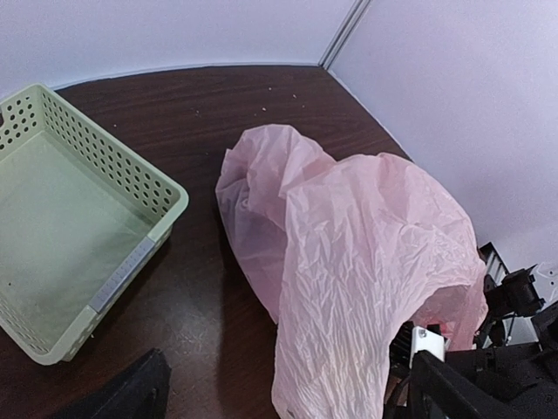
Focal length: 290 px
Question: If the camera pans left, will the basket at [88, 211] drift toward the middle of the frame?
A) no
B) yes
Answer: B)

Question: Imagine wiping the image blank with a sideways stroke beginning at the left border. Does the basket at [88, 211] vanish ahead of the centre point?
A) no
B) yes
Answer: B)

